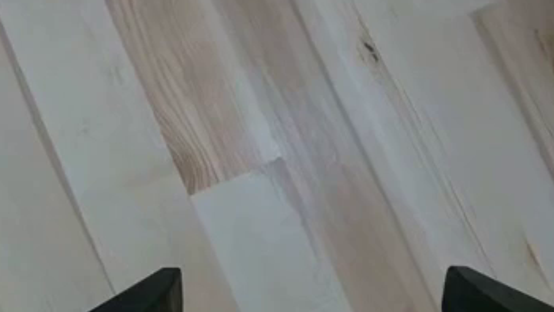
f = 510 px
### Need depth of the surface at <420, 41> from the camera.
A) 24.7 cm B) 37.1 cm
A

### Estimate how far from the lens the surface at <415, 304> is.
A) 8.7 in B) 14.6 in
A

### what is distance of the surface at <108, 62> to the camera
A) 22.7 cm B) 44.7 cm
A

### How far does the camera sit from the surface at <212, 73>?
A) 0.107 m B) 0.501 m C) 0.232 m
C

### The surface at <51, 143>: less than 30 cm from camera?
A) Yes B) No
A

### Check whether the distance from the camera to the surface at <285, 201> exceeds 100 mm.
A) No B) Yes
B

